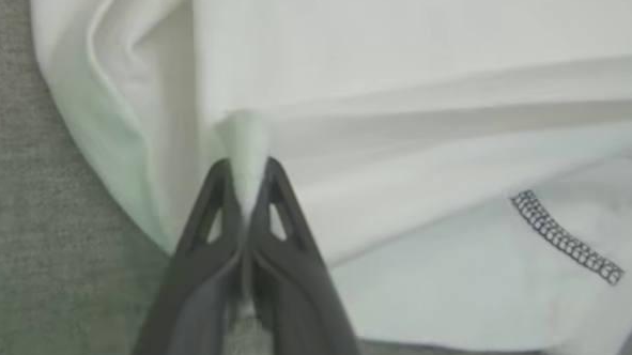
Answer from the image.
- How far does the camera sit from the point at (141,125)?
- about 120 mm
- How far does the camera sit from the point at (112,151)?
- about 119 mm
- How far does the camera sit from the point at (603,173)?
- about 207 mm
